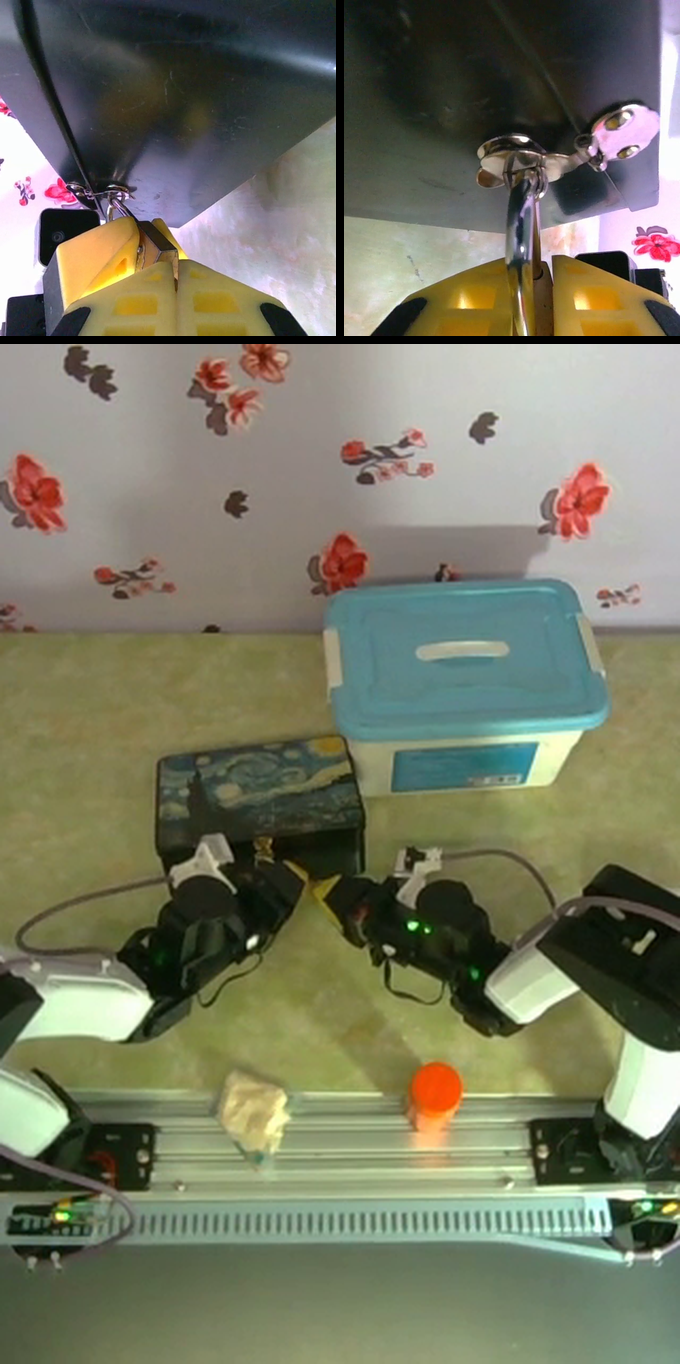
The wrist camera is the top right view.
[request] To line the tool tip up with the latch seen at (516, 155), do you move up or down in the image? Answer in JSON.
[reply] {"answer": "up"}
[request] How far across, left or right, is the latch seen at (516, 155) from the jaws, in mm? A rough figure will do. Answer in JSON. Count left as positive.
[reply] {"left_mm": 5}
